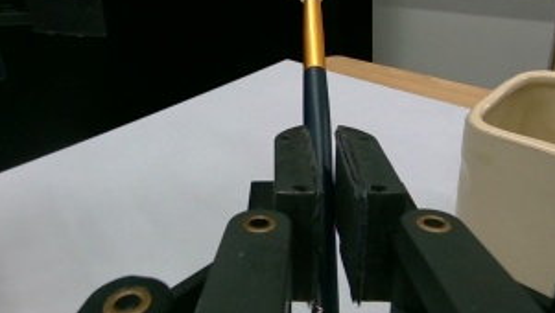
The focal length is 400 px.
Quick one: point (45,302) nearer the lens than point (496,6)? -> Yes
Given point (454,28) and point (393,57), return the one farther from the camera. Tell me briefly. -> I'd go with point (393,57).
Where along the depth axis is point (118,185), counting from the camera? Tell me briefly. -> I'd estimate 387 mm.
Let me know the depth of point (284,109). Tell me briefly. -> About 475 mm.
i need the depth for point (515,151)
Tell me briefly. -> Roughly 168 mm.
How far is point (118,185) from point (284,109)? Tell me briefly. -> Around 200 mm, point to point.
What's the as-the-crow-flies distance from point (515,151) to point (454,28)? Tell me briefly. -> Estimated: 1452 mm.
